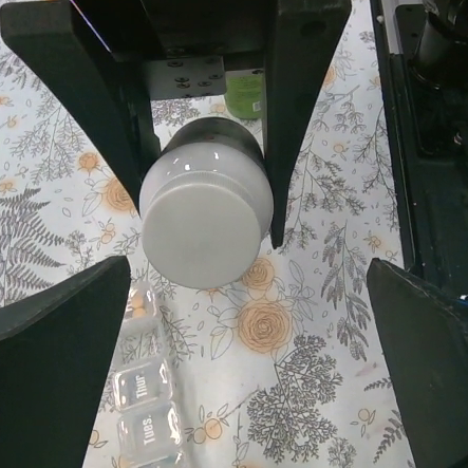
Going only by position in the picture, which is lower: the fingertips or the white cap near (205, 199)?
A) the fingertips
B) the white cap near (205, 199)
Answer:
A
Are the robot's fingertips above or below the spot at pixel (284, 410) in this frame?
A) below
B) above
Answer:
B
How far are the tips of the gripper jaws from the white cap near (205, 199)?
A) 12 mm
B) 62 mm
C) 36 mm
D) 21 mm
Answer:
C
